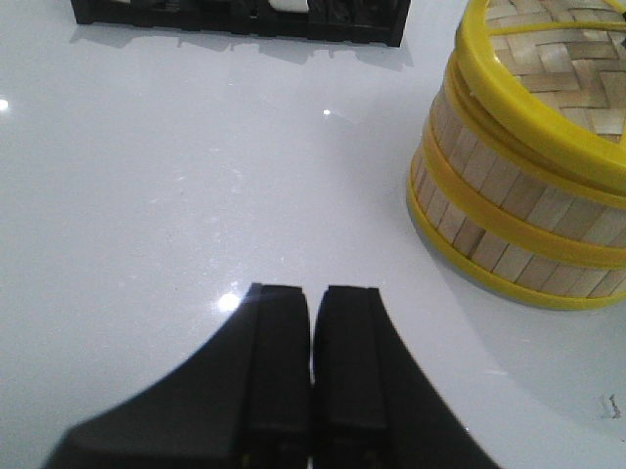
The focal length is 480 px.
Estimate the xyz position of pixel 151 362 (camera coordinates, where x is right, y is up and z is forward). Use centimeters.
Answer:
(-10.5, -9.7, 31.0)

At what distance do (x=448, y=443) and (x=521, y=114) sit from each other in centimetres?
25.7

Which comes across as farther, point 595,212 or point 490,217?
point 490,217

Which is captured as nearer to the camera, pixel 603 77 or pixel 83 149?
pixel 603 77

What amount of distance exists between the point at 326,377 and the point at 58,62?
56.1 cm

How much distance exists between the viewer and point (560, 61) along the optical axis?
0.322 metres

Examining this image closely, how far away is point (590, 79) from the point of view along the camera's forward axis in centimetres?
31.1

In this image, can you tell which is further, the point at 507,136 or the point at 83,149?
the point at 83,149

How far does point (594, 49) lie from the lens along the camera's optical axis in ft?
1.066

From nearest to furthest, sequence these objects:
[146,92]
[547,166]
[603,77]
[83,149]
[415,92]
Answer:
[547,166]
[603,77]
[83,149]
[146,92]
[415,92]

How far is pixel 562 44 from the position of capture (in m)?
0.329

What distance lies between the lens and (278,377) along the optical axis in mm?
82

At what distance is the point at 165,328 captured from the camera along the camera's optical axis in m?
0.327

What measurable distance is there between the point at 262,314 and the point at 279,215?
30.7cm

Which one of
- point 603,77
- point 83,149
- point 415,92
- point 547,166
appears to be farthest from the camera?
point 415,92

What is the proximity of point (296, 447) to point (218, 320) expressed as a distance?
0.274m

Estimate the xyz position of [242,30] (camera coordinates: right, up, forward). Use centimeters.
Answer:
(-8.9, 22.6, 59.9)

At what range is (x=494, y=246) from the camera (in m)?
0.351

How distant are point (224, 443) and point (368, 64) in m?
0.569

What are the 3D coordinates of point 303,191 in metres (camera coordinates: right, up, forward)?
(-0.009, 0.019, 0.430)

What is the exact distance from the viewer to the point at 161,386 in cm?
7.4

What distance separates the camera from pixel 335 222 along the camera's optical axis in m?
0.409

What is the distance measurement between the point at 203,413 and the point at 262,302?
0.038m
